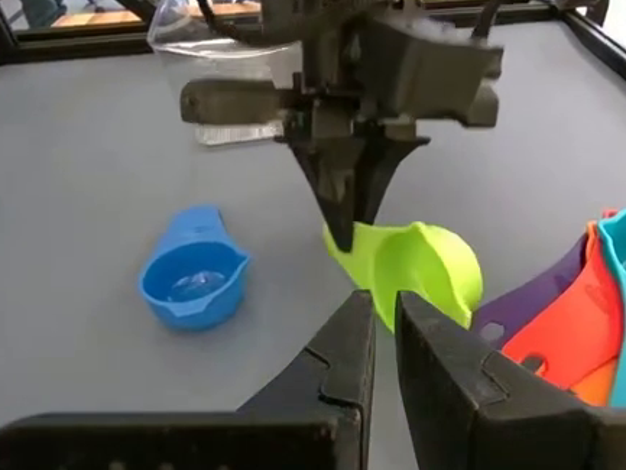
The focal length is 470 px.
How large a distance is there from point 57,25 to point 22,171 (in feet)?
1.124

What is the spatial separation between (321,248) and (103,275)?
0.151m

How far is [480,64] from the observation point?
0.688 ft

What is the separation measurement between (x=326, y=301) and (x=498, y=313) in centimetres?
10.9

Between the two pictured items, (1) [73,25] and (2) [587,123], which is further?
(1) [73,25]

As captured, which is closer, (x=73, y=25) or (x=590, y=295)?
(x=590, y=295)

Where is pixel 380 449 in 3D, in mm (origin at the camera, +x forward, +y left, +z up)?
(221, -33, -103)

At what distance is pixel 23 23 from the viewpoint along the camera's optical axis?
67.7cm

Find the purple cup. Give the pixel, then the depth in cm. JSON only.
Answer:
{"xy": [547, 300], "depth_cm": 21.5}

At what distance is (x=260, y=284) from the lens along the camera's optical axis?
0.311m

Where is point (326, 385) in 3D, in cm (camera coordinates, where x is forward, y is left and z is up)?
(6.4, -0.2, -2.1)

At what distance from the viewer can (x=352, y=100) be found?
0.812ft

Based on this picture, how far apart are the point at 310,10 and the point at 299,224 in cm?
15.5

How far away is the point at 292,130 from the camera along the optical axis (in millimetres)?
257

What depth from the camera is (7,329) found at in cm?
30.3

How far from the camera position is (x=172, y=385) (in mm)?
260

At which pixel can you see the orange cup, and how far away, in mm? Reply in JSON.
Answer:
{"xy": [583, 342], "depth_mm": 188}

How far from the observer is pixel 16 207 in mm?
403

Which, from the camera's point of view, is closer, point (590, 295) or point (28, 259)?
point (590, 295)
